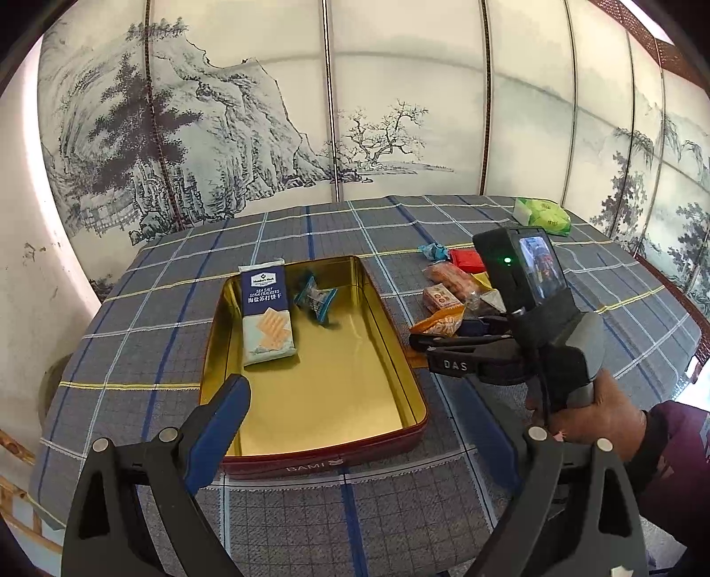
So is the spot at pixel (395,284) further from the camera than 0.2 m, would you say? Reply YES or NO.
YES.
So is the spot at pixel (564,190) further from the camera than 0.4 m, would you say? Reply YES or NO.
YES.
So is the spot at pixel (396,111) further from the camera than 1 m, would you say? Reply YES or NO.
NO.
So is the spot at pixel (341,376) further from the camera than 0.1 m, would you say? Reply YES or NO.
YES.
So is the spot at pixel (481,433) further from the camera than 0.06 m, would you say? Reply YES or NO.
YES.
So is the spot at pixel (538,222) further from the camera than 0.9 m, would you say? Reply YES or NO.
NO.
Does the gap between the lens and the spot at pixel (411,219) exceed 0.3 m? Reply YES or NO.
YES.
